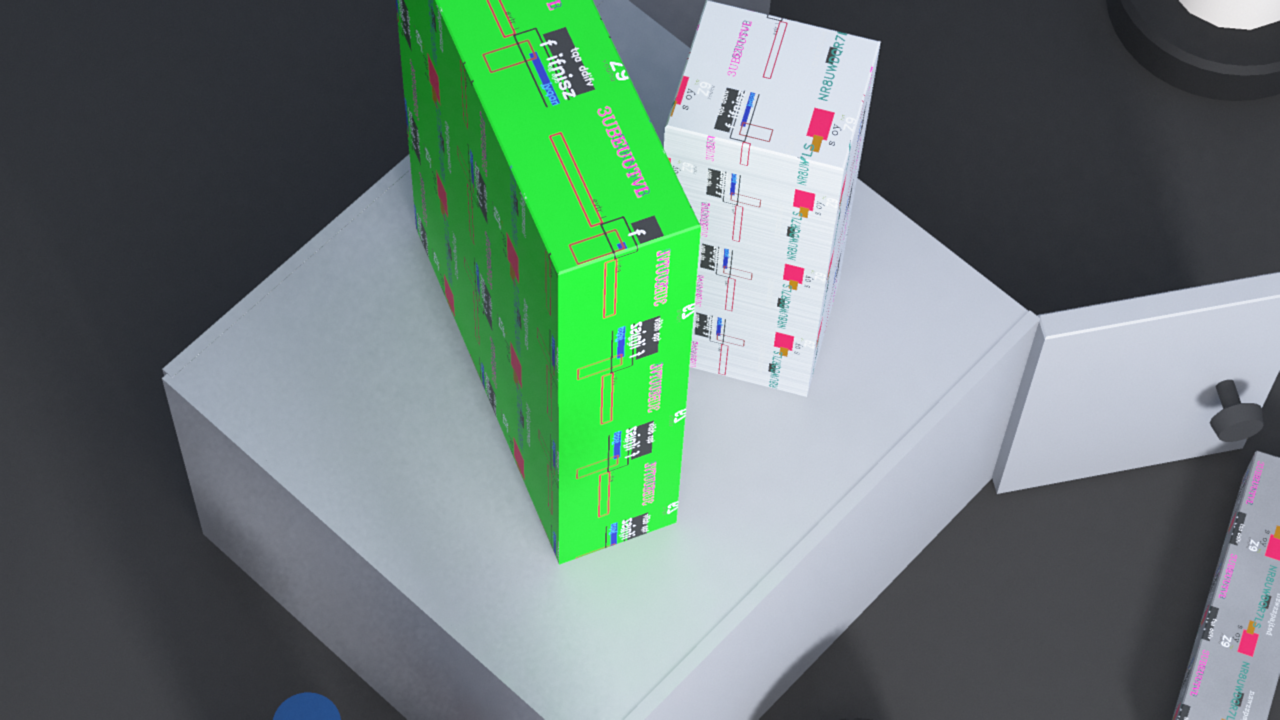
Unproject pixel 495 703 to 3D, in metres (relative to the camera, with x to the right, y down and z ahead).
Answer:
(-0.068, 0.162, 1.356)

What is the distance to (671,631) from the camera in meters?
1.33

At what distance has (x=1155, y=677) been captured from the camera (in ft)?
5.00

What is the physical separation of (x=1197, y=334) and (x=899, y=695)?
248mm

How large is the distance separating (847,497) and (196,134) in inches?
19.87

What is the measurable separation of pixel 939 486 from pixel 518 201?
424 mm

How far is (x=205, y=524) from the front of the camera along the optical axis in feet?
5.02

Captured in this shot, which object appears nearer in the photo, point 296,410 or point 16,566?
point 296,410

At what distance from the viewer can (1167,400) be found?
4.947 feet

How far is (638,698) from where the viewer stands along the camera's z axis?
1319mm

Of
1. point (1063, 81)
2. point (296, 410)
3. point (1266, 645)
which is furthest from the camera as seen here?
point (1063, 81)

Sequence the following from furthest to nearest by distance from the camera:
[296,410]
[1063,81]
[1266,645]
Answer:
[1063,81]
[1266,645]
[296,410]

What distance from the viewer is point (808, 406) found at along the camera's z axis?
1391 millimetres

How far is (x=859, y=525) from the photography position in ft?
4.59

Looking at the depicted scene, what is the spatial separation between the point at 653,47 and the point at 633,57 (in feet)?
0.04

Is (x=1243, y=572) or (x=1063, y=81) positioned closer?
(x=1243, y=572)

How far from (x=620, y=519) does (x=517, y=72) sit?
0.870 feet

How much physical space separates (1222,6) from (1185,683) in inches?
16.09

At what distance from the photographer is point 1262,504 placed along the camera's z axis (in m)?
1.53

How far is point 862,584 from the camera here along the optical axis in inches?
58.77

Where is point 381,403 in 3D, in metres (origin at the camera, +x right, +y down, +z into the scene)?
(-0.124, 0.021, 1.386)

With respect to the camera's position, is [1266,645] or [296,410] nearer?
[296,410]

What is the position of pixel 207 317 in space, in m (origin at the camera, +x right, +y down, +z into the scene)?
(-0.242, -0.024, 1.612)
